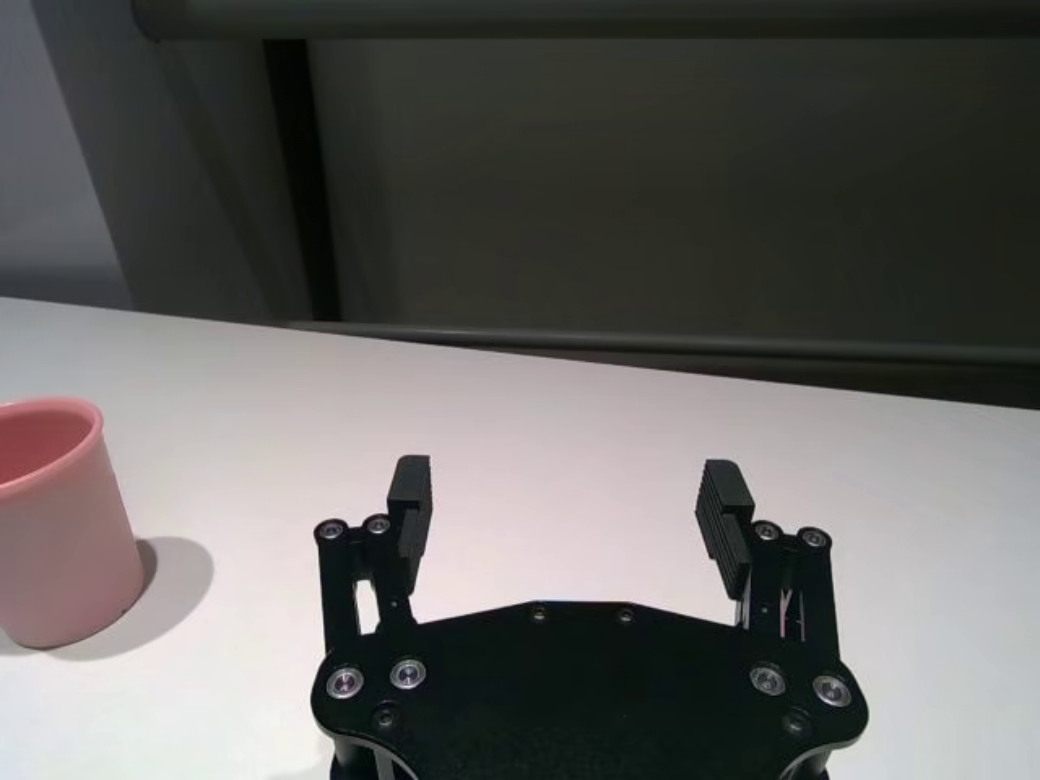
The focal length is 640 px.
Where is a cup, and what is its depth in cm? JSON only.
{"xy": [54, 522], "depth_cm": 23.5}
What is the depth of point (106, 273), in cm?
62.0
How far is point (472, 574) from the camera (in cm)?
29.7
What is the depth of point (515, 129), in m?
0.84
